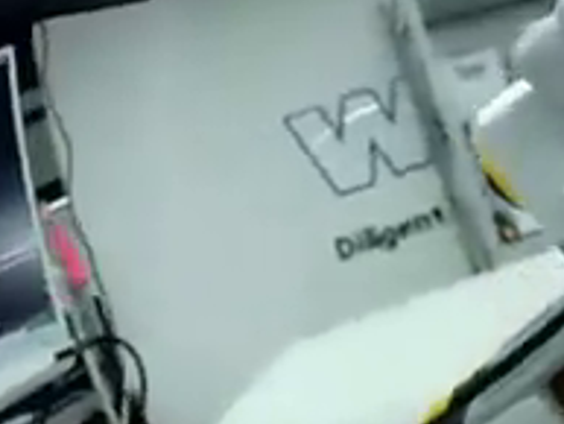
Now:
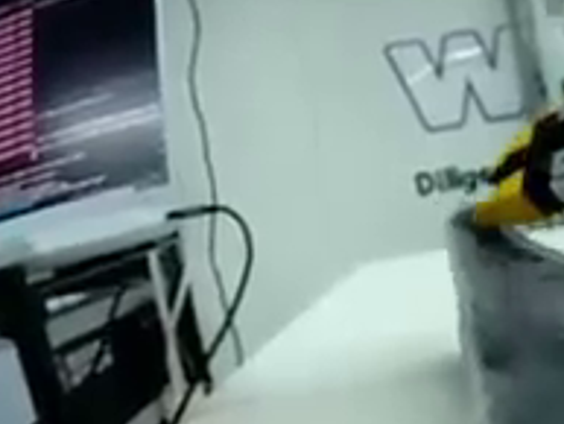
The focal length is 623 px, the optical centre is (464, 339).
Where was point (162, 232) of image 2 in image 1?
[56, 373]
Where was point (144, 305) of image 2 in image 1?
[90, 417]
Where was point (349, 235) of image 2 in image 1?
[278, 313]
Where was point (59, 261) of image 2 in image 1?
out of view
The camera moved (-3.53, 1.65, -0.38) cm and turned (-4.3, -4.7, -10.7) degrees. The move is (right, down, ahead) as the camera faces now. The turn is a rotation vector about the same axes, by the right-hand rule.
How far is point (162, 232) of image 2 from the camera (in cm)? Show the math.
Same point in image 1: (56, 373)
Lens distortion: too large to triangulate
Depth ≈ 33.2 cm
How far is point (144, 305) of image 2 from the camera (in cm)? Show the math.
Same point in image 1: (90, 417)
Lens distortion: too large to triangulate
Depth ≈ 237.7 cm
